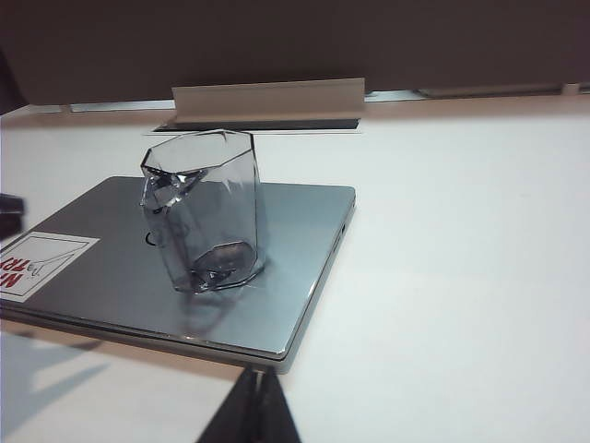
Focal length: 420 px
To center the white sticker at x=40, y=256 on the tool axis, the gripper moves 24.0 cm left and 15.3 cm down.
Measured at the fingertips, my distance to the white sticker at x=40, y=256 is 38.0 cm.
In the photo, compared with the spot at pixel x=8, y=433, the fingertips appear higher.
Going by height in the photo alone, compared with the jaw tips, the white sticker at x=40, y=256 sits higher.
